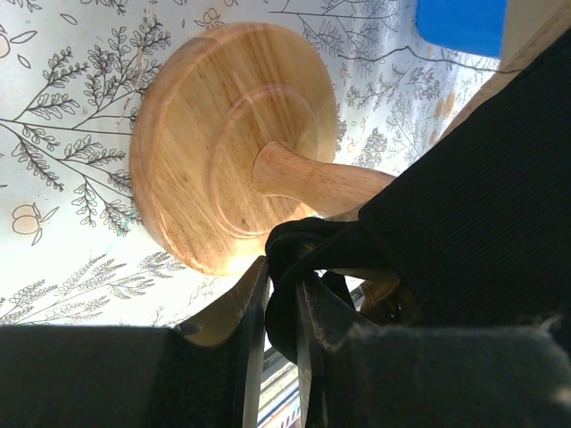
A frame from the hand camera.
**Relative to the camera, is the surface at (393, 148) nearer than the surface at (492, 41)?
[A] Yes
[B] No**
B

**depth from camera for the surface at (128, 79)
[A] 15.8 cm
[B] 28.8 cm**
A

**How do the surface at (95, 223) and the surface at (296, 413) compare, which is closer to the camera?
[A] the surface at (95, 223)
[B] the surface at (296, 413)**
A

